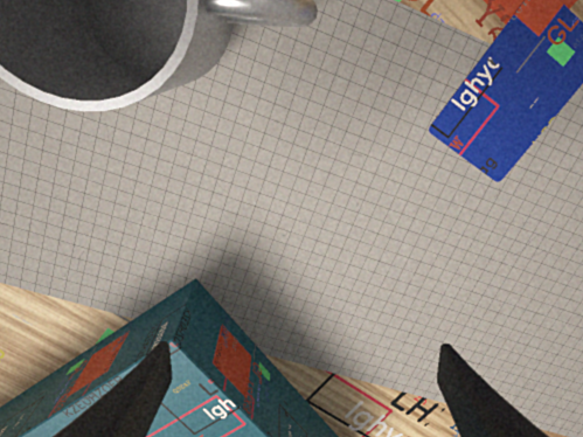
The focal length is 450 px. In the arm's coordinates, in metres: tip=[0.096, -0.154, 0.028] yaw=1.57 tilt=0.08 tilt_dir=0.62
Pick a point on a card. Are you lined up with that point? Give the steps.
Card: at (519, 84)
Where the gripper would land: (297, 227)
Error right in the image: about 0.116 m
Error up in the image: about 0.081 m
Image right, in the arm's axes = (cos(yaw), sin(yaw)) = (cos(1.57), sin(1.57)) = (0.001, 1.000)
Image up, in the arm's axes = (-sin(yaw), cos(yaw)) = (-1.000, 0.001)
Move = error right * image right + error up * image up = 0.116 * (0.001, 1.000) + 0.081 * (-1.000, 0.001) = (-0.081, 0.116) m
Target = tip + move = (0.096, -0.154) + (-0.081, 0.116) = (0.015, -0.038) m
Length of the move = sqrt((-0.081)^2 + 0.116^2) = 0.141 m
Lined up (within 0.02 m)? 0.141 >= 0.02, so no
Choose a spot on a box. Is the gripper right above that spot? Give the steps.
Box: at (199, 432)
Where the gripper would land: (297, 227)
Error right in the image: about -0.052 m
Error up in the image: about -0.089 m
Image right, in the arm's axes = (cos(yaw), sin(yaw)) = (cos(1.57), sin(1.57)) = (0.001, 1.000)
Image up, in the arm's axes = (-sin(yaw), cos(yaw)) = (-1.000, 0.001)
Move = error right * image right + error up * image up = -0.052 * (0.001, 1.000) + (-0.089) * (-1.000, 0.001) = (0.089, -0.052) m
Target = tip + move = (0.096, -0.154) + (0.089, -0.052) = (0.185, -0.206) m
Length of the move = sqrt(0.089^2 + (-0.052)^2) = 0.103 m
Lined up (within 0.02 m)? 0.103 >= 0.02, so no
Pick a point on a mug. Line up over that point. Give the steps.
Mug: at (105, 21)
Where the gripper would land: (297, 227)
Error right in the image: about -0.090 m
Error up in the image: about 0.106 m
Image right, in the arm's axes = (cos(yaw), sin(yaw)) = (cos(1.57), sin(1.57)) = (0.001, 1.000)
Image up, in the arm's axes = (-sin(yaw), cos(yaw)) = (-1.000, 0.001)
Move = error right * image right + error up * image up = -0.090 * (0.001, 1.000) + 0.106 * (-1.000, 0.001) = (-0.106, -0.090) m
Target = tip + move = (0.096, -0.154) + (-0.106, -0.090) = (-0.010, -0.244) m
Length of the move = sqrt((-0.106)^2 + (-0.090)^2) = 0.139 m
Already lined up (within 0.02 m)? 0.139 >= 0.02, so no
